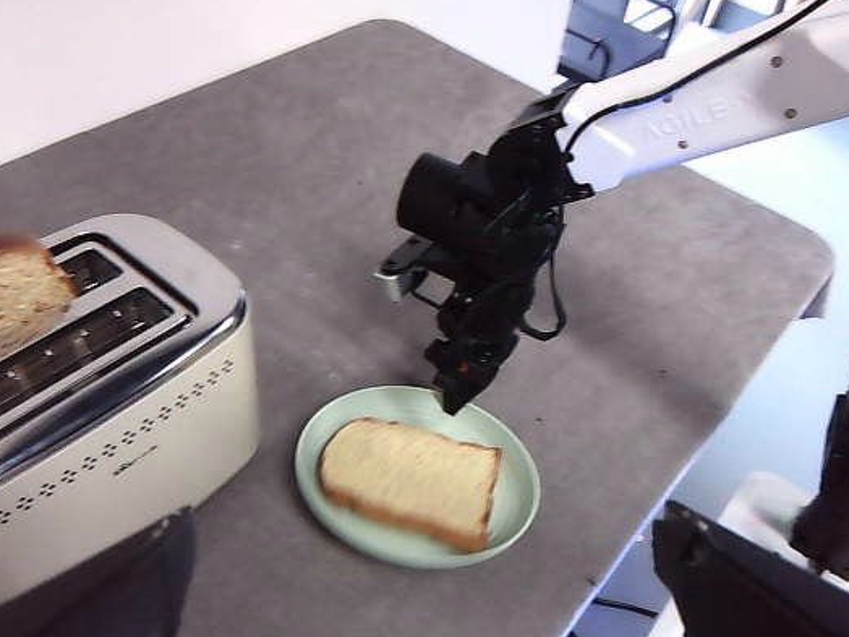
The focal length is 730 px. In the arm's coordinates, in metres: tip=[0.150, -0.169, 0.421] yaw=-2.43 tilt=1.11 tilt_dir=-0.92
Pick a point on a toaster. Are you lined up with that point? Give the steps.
Toaster: at (115, 420)
Where the gripper would land if lowered straight down: below the image
Error right in the image ≈ -0.161 m
Error up in the image ≈ 0.211 m
Image right, in the arm's axes = (cos(yaw), sin(yaw)) = (cos(-2.43), sin(-2.43)) = (-0.757, -0.653)
Image up, in the arm's axes = (-sin(yaw), cos(yaw)) = (0.653, -0.757)
Move = error right × image right + error up × image up = -0.161 × (-0.757, -0.653) + 0.211 × (0.653, -0.757) = (0.260, -0.055) m
Goal = tip + move = (0.150, -0.169) + (0.260, -0.055) = (0.410, -0.224) m
Distance to move = √(0.260² + (-0.055)²) = 0.266 m
Lined up (within 0.02 m)? 0.266 ≥ 0.02, so no
